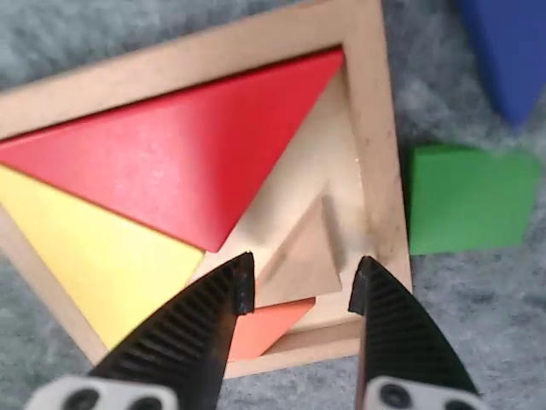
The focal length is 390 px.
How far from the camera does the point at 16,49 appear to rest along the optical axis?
3.99 inches

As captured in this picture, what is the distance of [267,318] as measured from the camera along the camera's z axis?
0.148 meters

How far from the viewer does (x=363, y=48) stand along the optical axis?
0.097m

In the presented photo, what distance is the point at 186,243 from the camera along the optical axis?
0.412ft

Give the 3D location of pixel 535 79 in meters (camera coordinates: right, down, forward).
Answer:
(0.066, -0.030, 0.096)

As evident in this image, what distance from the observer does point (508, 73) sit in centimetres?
9.6

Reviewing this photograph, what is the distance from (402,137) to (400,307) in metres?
0.049

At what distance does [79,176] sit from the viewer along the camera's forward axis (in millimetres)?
111

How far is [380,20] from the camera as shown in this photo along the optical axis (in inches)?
3.69

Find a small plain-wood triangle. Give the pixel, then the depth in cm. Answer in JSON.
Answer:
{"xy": [301, 257], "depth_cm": 13.7}

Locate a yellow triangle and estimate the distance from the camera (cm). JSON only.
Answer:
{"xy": [94, 266], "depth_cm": 12.9}

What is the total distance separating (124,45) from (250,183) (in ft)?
0.162

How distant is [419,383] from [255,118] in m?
0.072

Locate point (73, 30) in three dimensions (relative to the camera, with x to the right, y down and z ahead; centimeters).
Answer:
(-5.0, -4.3, 9.9)

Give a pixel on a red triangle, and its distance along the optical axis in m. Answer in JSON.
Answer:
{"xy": [188, 163], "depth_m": 0.111}

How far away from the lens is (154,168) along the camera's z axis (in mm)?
111

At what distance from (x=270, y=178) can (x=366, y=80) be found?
0.040 metres

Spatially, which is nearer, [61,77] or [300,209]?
[61,77]

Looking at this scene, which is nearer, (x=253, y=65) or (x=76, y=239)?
(x=253, y=65)

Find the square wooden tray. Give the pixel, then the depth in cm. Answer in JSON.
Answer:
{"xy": [374, 128], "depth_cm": 10.8}

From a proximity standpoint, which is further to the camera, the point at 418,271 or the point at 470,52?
the point at 418,271
